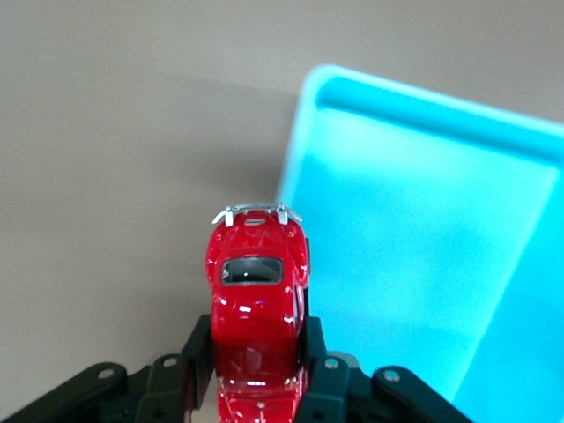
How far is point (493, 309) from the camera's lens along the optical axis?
334 millimetres

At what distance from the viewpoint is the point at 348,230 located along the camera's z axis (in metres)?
0.32

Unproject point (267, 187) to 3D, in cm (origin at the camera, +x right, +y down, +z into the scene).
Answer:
(-1.5, -2.4, 31.4)

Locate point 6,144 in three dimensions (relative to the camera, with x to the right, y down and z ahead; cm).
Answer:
(-25.6, -6.4, 31.2)

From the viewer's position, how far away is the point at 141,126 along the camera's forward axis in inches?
11.97

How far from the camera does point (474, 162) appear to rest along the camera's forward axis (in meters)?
0.30

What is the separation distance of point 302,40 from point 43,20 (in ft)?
0.72

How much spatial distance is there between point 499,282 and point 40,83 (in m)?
0.46

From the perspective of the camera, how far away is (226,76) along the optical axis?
0.29 metres

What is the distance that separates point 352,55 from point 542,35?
0.15m

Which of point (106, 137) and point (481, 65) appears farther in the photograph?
point (106, 137)

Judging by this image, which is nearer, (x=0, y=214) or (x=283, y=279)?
(x=283, y=279)

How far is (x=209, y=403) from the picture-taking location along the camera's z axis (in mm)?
379

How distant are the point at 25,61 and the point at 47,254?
0.18m

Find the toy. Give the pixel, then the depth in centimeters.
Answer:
(259, 296), 12.7 centimeters

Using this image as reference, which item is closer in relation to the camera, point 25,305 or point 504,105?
point 504,105

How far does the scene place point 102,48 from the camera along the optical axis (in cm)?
28.9

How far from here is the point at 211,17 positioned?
0.918 feet
